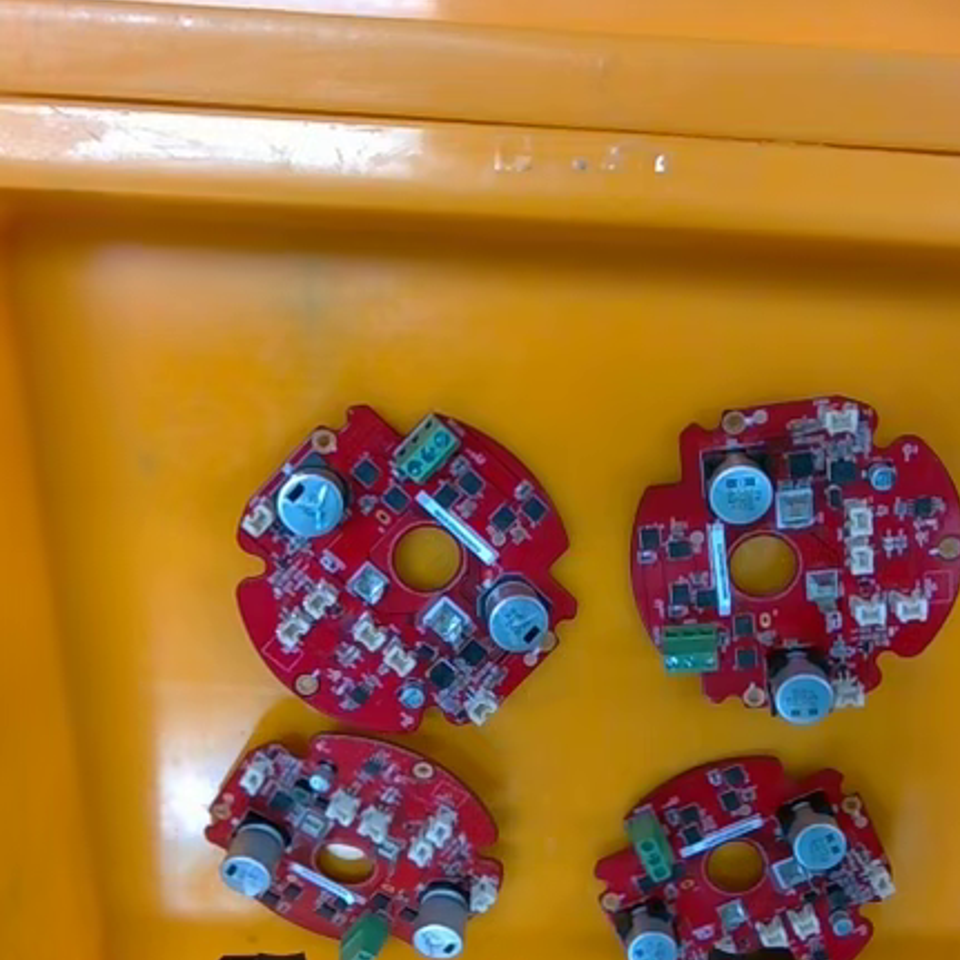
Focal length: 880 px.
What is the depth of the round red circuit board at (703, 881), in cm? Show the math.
Real size: about 9.3 cm
Endpoints: (601, 897), (885, 853)
Size in the image = sqrt((885 - 601)^2 + (897 - 853)^2) = 287 px
Distance from the camera = focal length * real size / size in the image = 880 * 9.3 / 287 = 28.5 cm
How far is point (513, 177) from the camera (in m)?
0.158
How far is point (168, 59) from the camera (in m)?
0.150
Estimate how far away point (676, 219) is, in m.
0.162
